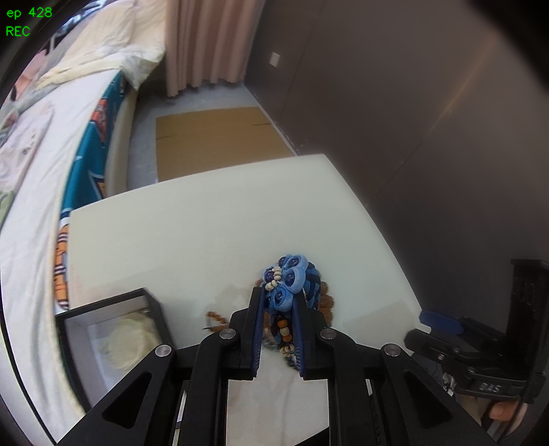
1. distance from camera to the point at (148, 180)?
About 30 in.
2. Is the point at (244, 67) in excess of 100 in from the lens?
nope
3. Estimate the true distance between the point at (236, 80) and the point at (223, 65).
approx 7 in
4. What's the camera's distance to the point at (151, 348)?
About 5 in from the camera.
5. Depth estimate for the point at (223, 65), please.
Close to 44 in.
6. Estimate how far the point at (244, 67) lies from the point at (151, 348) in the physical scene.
Roughly 70 in in a straight line.
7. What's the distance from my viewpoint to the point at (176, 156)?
The point at (176, 156) sits about 34 in away.
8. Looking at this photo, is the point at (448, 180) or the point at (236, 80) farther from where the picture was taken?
I'd go with the point at (236, 80).
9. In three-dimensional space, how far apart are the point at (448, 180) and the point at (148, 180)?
Approximately 43 in.
